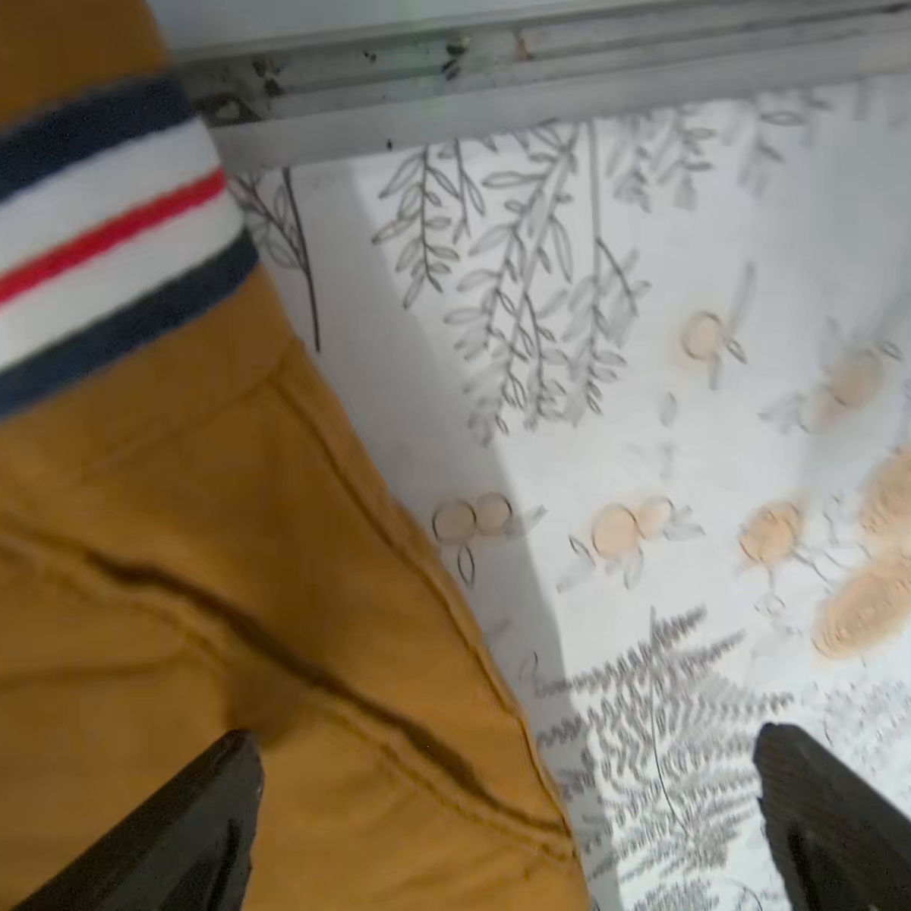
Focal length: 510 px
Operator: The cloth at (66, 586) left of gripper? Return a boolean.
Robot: true
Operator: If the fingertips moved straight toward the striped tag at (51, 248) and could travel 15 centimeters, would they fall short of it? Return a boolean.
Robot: false
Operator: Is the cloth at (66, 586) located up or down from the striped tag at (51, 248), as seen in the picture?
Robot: down
